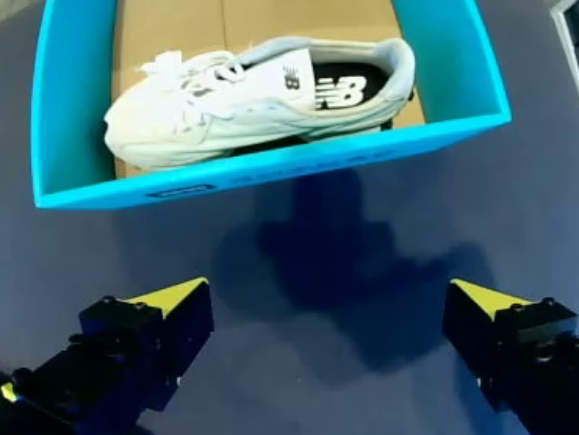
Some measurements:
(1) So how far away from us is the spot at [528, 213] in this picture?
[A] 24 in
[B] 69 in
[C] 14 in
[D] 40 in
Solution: [C] 14 in
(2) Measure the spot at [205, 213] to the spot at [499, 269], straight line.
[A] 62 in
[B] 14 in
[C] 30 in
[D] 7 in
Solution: [B] 14 in
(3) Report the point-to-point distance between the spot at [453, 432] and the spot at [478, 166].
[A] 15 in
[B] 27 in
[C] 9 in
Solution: [A] 15 in
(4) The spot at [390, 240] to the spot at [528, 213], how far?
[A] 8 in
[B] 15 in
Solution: [A] 8 in
